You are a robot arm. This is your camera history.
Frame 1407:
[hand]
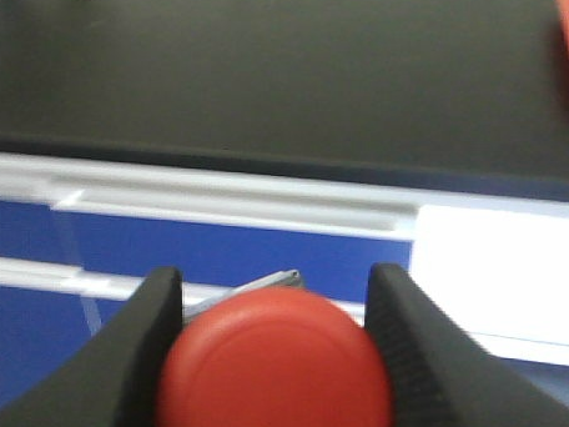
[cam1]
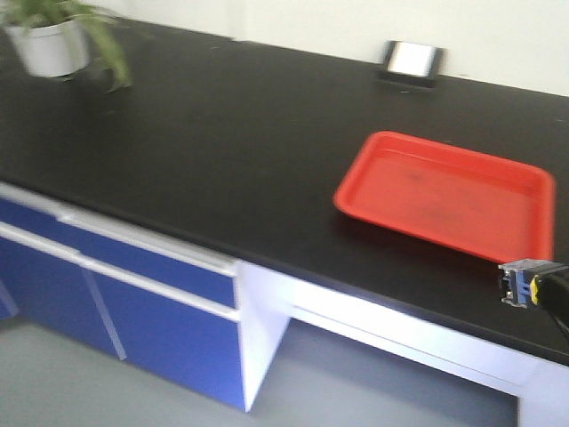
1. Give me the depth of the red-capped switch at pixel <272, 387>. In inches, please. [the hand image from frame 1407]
3.9 inches
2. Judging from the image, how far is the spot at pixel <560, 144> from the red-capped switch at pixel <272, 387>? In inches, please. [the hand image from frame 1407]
19.9 inches
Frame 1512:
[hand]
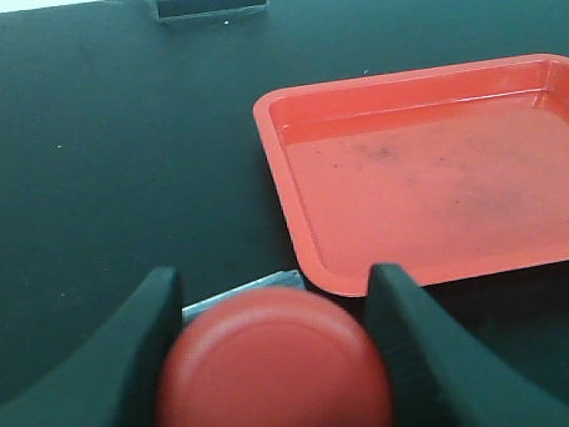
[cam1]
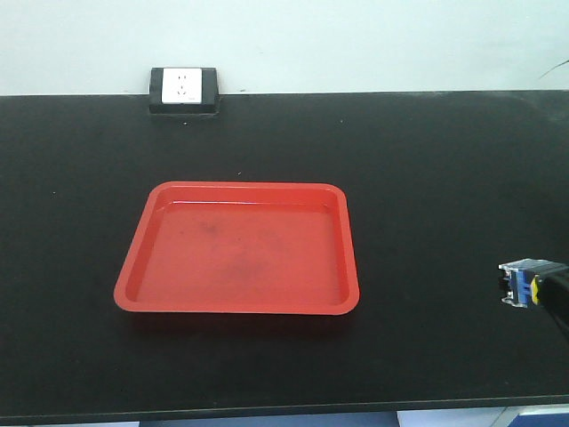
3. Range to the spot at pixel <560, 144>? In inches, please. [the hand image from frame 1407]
21.0 inches
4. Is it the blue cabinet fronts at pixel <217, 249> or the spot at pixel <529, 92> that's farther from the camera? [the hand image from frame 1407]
the blue cabinet fronts at pixel <217, 249>
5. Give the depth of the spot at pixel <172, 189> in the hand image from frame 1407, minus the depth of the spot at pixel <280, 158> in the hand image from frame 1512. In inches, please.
5.2 inches
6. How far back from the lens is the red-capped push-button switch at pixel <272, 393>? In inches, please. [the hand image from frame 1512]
3.7 inches
